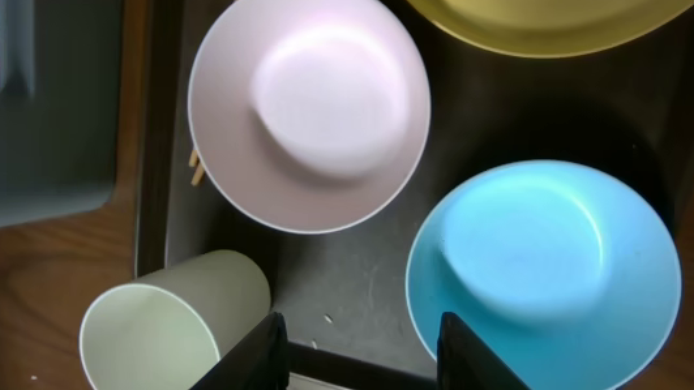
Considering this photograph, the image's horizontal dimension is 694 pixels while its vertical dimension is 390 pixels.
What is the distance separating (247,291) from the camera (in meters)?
0.244

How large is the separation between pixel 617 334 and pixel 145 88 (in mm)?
297

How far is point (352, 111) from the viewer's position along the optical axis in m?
0.241

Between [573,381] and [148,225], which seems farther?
[148,225]

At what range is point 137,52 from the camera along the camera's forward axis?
26.6 cm

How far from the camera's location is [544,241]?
0.755ft

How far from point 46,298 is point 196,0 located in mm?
244

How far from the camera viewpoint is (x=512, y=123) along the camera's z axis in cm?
22.6

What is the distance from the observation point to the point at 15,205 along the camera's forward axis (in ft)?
0.740

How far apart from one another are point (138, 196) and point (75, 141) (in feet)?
0.154

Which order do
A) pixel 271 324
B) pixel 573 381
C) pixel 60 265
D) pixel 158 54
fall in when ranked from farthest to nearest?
pixel 60 265, pixel 158 54, pixel 573 381, pixel 271 324

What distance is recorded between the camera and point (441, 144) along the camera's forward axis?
0.236 m

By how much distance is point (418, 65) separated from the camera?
0.624 feet

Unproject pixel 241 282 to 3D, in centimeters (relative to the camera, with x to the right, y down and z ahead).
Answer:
(-6.0, 5.0, 24.4)

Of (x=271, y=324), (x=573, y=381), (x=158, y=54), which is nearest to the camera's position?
(x=271, y=324)

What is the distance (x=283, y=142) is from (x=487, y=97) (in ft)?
0.389

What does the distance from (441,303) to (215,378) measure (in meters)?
0.185

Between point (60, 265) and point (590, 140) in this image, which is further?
point (60, 265)

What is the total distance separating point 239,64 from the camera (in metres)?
0.225

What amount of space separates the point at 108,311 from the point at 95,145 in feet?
0.368

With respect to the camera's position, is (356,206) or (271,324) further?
(356,206)

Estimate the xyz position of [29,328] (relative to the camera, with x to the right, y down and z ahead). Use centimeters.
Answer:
(-24.3, 10.2, 32.7)

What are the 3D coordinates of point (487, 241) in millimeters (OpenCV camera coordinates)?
(79, 26, 237)
